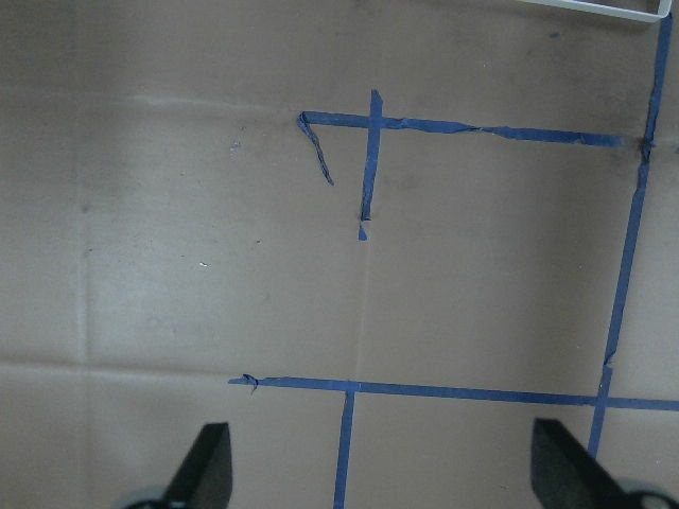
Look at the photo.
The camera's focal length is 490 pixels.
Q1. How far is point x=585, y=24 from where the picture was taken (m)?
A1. 0.412 m

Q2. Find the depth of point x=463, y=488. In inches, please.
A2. 19.1 in

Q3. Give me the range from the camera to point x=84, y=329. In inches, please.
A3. 17.7 in

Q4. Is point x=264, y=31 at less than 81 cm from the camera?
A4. Yes

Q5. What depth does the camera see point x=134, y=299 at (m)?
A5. 0.445 m

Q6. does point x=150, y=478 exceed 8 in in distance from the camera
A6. Yes

